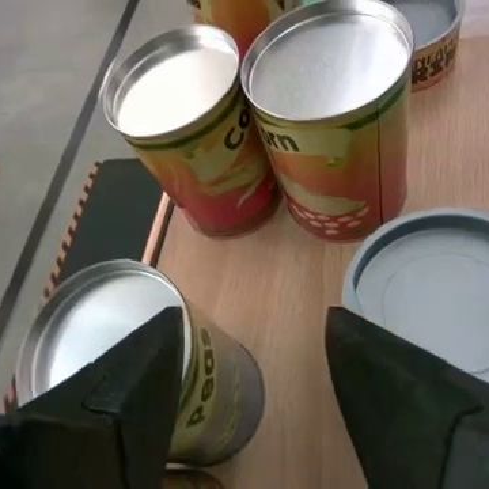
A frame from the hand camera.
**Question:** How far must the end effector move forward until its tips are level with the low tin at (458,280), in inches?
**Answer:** approximately 1.3 in

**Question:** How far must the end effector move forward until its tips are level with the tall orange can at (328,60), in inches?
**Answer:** approximately 3.7 in

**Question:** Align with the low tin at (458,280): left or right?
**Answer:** right

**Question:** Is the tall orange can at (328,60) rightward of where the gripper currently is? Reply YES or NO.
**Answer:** YES

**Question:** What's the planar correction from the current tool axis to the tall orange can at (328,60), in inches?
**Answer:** 1.4 in right; 2.6 in up

